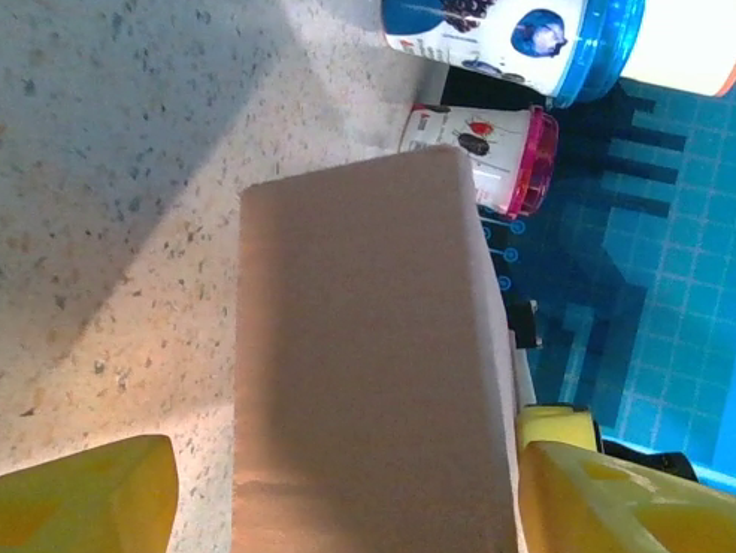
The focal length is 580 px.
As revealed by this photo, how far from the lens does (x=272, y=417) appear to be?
89mm

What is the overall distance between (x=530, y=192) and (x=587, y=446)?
0.266 meters

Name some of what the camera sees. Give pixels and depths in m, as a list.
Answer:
- speckled desk (41, 124): 0.086 m

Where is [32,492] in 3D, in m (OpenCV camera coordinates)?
(-0.042, 0.027, 0.070)

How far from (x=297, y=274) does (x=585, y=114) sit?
0.734 meters

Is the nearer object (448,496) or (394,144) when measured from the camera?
(448,496)

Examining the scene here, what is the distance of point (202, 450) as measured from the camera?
19.5 cm

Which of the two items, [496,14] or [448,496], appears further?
[496,14]

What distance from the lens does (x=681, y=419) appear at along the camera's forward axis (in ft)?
2.261

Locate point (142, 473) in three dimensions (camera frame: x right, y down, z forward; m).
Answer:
(-0.031, 0.027, 0.080)

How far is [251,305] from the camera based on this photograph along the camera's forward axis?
96mm

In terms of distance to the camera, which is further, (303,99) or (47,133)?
(303,99)

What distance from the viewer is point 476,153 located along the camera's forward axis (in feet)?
1.441

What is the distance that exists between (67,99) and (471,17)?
0.219 meters

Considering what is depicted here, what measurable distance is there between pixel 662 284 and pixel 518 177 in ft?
1.244

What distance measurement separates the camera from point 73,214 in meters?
0.099

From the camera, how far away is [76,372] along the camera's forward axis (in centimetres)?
11.3

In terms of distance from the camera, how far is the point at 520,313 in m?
0.290
